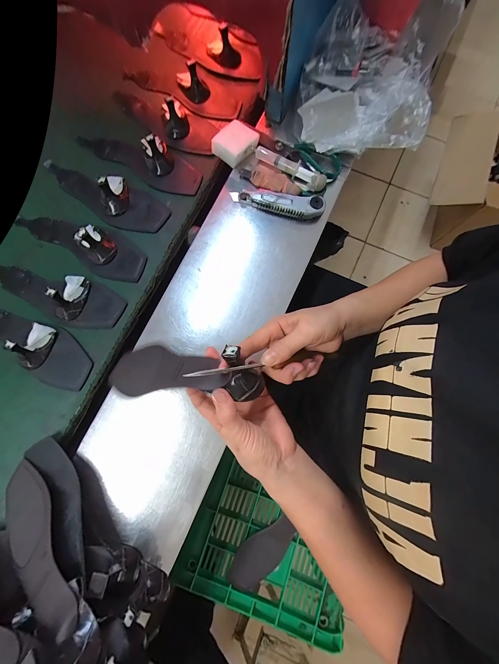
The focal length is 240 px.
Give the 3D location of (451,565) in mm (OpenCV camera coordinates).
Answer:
(127, 147, 153)

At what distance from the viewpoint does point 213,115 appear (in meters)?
0.506

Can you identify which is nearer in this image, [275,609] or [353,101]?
[353,101]

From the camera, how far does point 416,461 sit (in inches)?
7.25

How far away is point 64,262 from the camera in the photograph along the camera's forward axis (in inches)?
17.34

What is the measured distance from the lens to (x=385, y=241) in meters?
1.320

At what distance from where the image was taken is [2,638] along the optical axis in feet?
0.818

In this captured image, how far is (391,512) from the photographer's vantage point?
0.189 metres

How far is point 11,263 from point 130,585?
543 mm

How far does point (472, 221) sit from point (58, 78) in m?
1.566

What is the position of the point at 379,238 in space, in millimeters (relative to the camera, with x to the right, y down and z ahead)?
(703, -507, 1316)

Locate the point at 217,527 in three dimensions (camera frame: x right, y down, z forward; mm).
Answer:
(-69, 427, 533)

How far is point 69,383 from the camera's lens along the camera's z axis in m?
0.397

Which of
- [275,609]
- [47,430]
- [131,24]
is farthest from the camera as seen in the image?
[275,609]

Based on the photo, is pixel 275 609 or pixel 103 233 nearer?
pixel 103 233

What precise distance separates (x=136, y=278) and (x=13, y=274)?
0.724 ft

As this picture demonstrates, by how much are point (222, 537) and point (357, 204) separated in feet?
5.417

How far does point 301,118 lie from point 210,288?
1.206 ft

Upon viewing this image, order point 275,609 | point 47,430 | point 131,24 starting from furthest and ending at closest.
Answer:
point 275,609, point 131,24, point 47,430

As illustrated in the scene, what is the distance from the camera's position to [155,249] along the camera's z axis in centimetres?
44.2

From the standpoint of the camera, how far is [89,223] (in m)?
0.457

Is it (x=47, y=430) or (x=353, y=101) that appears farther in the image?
(x=353, y=101)

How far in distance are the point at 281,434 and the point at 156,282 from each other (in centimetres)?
32.7
